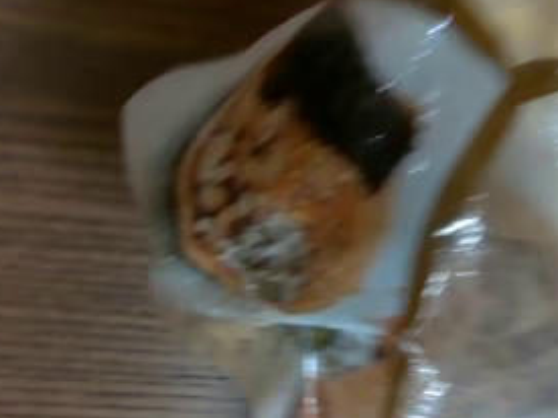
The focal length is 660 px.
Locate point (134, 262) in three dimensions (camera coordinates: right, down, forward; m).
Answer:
(-0.026, 0.010, 0.129)

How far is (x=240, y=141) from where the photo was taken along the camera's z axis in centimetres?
9.9

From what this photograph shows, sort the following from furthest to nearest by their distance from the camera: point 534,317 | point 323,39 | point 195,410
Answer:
point 195,410 → point 534,317 → point 323,39

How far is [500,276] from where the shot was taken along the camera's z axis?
4.57 inches

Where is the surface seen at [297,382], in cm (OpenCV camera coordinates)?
(0.4, 3.1, 12.0)

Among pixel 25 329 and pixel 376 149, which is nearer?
pixel 376 149

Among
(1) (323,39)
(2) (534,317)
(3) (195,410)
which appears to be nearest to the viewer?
(1) (323,39)

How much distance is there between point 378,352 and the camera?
118 millimetres

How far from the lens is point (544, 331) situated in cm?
11.8

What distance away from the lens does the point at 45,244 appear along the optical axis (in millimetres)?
129

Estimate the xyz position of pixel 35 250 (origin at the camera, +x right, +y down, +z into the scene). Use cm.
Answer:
(-4.3, 0.8, 13.0)

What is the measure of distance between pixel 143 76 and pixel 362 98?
39mm

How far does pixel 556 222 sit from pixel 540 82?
2.5cm

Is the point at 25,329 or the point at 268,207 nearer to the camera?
the point at 268,207

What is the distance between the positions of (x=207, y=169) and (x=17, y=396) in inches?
2.95

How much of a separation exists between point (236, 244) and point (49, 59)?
0.043 m

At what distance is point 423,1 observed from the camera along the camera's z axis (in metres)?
0.105

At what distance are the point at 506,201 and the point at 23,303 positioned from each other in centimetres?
9.2

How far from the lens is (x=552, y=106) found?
0.106 m

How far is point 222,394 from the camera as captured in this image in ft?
0.461

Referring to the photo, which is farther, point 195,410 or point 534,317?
point 195,410

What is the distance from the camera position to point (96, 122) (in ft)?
0.389
